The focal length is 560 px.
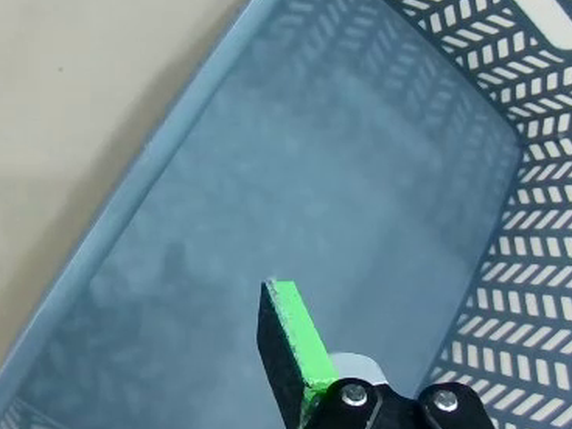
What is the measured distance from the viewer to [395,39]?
31.1cm

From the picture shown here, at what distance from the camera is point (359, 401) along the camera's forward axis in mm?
100

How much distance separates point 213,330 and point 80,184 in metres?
0.091

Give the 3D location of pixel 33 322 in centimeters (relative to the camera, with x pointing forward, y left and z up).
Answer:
(11.6, 5.5, -2.5)

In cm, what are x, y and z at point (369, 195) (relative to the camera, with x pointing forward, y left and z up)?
(29.8, -4.4, 1.0)

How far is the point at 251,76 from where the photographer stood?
0.269 m

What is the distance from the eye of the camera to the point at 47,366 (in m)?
0.225

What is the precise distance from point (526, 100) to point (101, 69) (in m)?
0.246

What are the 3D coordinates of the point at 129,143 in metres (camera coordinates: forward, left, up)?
(0.247, 0.070, 0.032)

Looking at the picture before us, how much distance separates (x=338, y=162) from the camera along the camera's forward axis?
290 millimetres

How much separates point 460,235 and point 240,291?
14.2 cm

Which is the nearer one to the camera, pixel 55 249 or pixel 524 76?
pixel 55 249

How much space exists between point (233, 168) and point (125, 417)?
0.126m

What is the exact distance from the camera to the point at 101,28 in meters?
0.241

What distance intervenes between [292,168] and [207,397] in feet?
0.386

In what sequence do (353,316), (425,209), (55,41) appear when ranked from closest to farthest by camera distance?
(55,41), (353,316), (425,209)

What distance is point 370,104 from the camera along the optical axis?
0.301m

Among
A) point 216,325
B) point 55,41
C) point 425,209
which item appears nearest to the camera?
point 55,41

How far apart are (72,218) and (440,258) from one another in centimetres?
20.2

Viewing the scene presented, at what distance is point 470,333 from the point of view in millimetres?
309

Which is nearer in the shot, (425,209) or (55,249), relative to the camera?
(55,249)

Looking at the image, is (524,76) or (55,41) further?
(524,76)

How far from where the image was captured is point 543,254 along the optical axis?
29.7 centimetres
